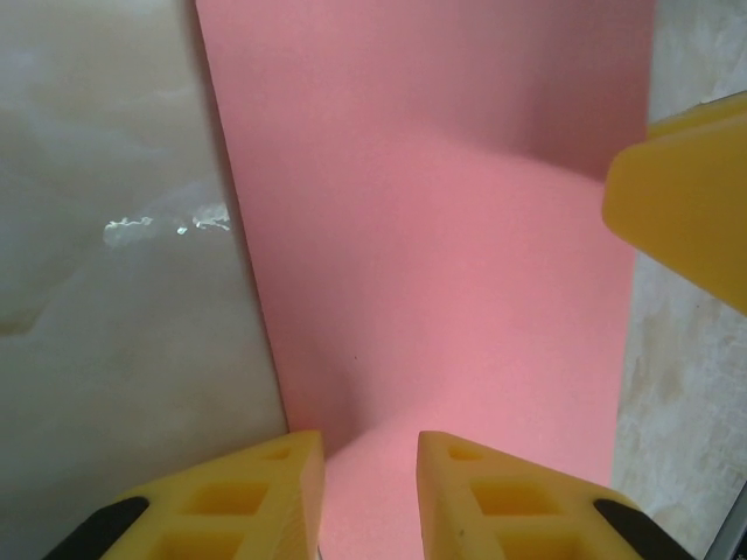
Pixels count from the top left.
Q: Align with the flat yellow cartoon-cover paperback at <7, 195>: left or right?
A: Flat yellow cartoon-cover paperback not visible.
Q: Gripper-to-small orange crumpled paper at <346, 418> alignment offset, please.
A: No small orange crumpled paper in view.
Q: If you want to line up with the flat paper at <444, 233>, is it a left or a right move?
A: Right.
